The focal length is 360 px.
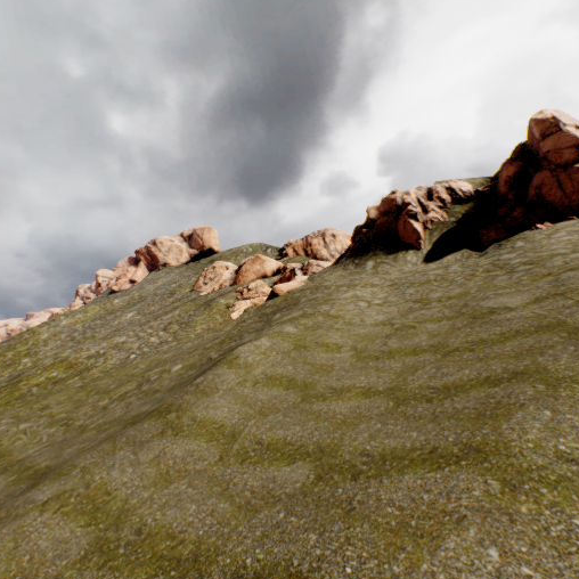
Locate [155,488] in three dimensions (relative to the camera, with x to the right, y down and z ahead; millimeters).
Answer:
(-3005, 4439, 7955)

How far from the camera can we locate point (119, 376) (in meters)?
28.4

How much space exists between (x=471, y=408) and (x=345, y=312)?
1197 cm

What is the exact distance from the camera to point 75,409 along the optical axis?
72.2ft

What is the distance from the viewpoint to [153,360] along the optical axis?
1252 inches

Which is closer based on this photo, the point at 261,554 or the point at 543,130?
the point at 261,554

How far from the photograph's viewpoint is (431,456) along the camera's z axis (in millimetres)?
5955

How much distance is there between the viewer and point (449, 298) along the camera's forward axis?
17.6 metres

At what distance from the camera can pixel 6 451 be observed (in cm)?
1799

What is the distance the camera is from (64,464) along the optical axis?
11.5 metres

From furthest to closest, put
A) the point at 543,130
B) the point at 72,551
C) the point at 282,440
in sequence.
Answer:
the point at 543,130 > the point at 282,440 > the point at 72,551

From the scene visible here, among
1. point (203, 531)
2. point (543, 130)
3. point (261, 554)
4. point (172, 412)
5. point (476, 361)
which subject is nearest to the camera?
point (261, 554)

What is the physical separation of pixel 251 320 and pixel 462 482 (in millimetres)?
22298

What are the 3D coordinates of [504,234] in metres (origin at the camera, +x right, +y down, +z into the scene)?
(14.18, -3.66, 25.47)

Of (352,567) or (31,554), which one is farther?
(31,554)

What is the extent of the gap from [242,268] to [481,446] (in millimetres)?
62638

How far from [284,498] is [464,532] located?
10.0 feet

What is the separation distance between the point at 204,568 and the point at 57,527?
450 centimetres

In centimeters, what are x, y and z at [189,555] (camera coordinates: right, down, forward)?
(-151, 399, 540)

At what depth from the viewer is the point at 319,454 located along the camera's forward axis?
745cm

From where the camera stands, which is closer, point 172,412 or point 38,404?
point 172,412

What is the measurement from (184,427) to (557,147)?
27.7m

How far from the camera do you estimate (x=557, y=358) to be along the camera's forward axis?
8000mm
